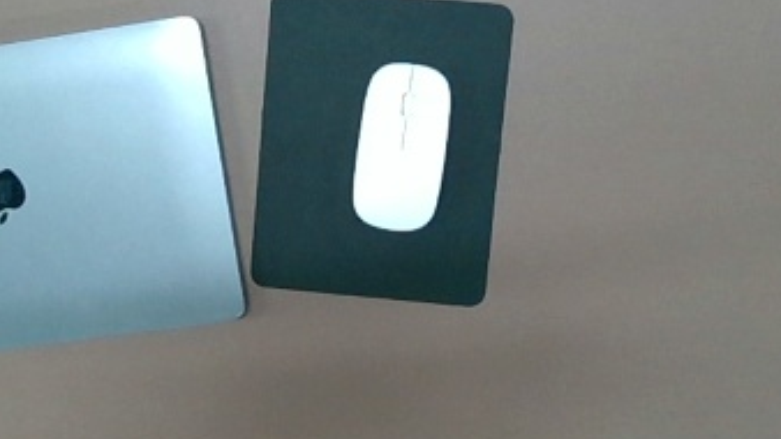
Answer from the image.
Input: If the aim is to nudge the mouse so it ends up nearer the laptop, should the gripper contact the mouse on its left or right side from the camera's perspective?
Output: right
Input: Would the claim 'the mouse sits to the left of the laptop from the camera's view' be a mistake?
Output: yes
